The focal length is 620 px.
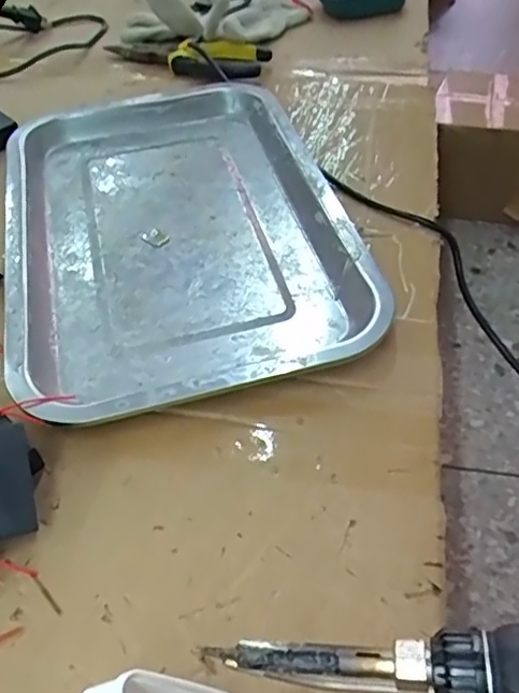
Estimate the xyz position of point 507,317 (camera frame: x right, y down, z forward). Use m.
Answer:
(0.572, -0.068, 1.446)

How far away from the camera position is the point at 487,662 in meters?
0.16

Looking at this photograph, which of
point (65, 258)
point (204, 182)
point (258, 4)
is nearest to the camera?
point (65, 258)

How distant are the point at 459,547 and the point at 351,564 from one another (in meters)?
0.91

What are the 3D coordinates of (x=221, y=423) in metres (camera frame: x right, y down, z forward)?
(-0.019, 0.039, 0.318)

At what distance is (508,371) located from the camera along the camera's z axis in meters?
1.32

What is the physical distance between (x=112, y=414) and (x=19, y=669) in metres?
0.11

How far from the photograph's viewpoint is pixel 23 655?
25.1 cm

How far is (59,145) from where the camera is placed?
487mm

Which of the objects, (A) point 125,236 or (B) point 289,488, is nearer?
(B) point 289,488

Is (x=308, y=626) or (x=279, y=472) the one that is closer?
(x=308, y=626)

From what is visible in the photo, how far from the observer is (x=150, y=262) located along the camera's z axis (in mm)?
394

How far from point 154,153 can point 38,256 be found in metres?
0.14

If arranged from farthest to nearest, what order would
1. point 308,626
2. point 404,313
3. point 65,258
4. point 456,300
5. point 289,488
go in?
point 456,300, point 65,258, point 404,313, point 289,488, point 308,626

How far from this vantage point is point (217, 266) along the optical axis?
15.27 inches

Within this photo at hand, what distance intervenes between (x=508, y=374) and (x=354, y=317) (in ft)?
3.50

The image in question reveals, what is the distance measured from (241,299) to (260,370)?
7.0 centimetres

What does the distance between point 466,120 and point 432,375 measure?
141.6 cm

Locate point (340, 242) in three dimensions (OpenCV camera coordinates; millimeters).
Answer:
(49, -64, 379)

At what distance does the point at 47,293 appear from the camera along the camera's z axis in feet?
1.25

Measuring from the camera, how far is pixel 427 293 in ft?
1.22

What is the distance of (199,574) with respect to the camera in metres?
0.27

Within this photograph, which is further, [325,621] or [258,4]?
[258,4]
